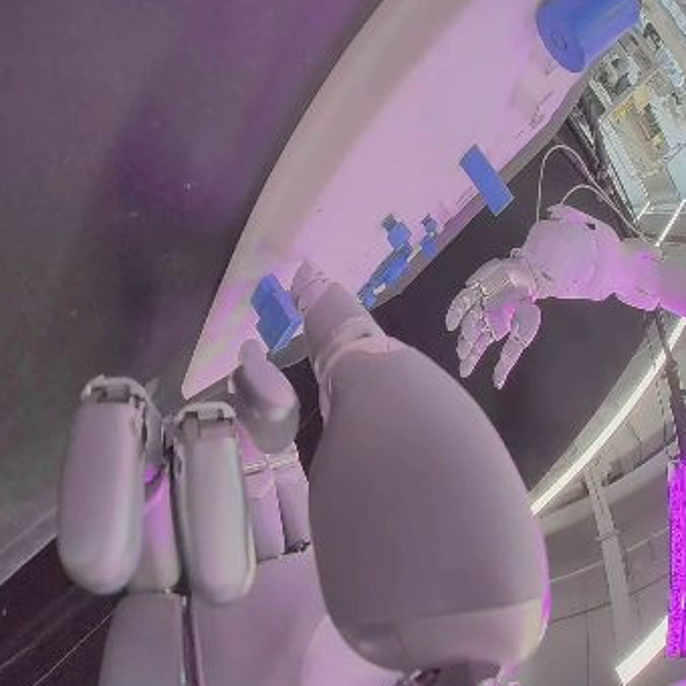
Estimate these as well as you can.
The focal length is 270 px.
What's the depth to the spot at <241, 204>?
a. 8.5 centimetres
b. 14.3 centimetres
a.
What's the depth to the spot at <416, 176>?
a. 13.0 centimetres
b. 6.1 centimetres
a.
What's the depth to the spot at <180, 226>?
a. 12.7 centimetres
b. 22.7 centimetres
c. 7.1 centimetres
c.
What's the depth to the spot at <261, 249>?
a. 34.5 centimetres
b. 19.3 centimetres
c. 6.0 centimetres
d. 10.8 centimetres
d.
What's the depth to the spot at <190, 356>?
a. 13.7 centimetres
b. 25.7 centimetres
a.
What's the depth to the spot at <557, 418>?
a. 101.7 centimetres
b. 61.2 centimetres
a.
